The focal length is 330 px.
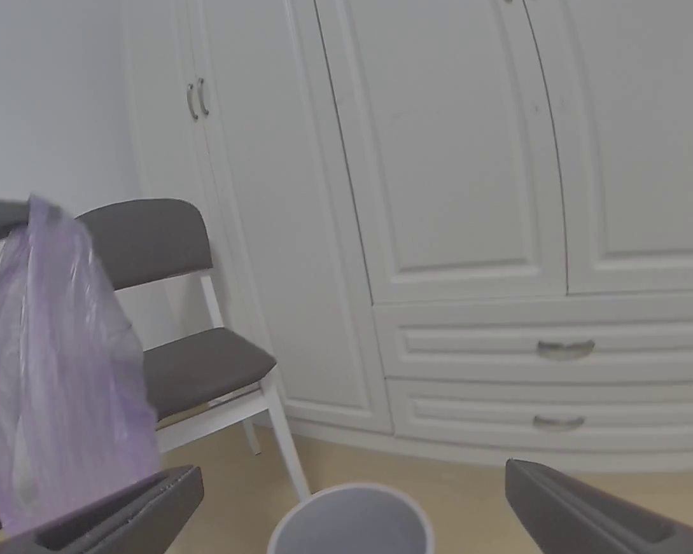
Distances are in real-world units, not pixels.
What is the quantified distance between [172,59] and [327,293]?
0.844 meters

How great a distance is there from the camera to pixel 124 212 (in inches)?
27.88

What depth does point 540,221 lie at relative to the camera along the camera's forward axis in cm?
53.5

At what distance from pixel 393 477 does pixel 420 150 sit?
0.758 meters

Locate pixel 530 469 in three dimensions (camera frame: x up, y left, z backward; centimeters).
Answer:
(-5.4, -5.3, -7.7)

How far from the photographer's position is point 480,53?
0.505 metres

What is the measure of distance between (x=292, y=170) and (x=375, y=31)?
34.2cm

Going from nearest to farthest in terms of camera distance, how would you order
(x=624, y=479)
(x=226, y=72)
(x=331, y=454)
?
(x=624, y=479) < (x=226, y=72) < (x=331, y=454)

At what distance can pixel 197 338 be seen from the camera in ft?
2.442

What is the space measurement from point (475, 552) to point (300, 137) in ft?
3.069

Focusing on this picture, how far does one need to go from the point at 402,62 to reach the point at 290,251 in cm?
48.1

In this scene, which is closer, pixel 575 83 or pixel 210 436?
pixel 575 83

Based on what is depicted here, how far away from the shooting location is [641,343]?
0.479 meters

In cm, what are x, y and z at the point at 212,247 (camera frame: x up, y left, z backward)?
(8.9, 38.9, -92.0)

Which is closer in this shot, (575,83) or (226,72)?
(575,83)

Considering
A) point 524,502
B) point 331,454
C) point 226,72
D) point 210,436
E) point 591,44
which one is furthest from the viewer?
point 210,436

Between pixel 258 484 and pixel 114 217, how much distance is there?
2.591 ft

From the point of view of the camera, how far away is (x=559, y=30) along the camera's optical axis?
0.433 m

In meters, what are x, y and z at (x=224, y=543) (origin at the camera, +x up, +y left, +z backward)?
(-0.609, 0.285, -0.591)

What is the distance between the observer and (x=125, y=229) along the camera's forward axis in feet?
2.313

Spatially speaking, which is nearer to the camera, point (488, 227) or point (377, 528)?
point (377, 528)

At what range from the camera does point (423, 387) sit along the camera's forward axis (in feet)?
2.376

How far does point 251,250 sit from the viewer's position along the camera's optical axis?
0.852 meters
